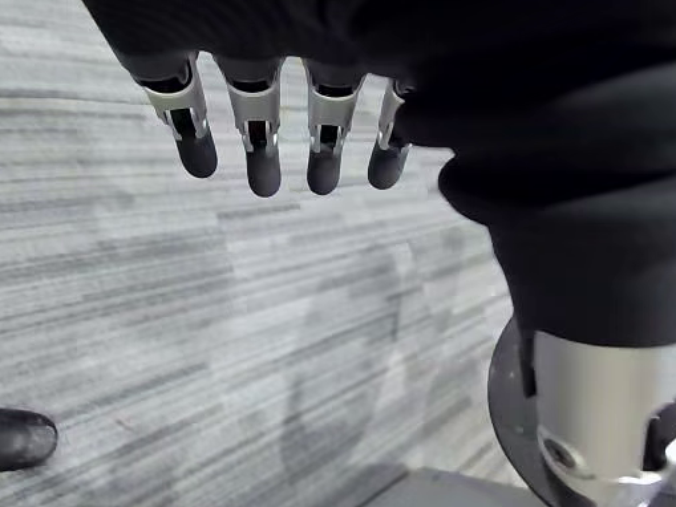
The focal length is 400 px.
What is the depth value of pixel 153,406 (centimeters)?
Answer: 54.1 centimeters
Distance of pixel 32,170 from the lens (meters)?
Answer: 0.511 meters
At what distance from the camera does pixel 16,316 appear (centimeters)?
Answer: 48.2 centimeters
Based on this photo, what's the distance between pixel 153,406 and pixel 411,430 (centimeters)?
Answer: 45.8 centimeters
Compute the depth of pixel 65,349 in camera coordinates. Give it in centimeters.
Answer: 50.2 centimeters
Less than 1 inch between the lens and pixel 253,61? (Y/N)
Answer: N
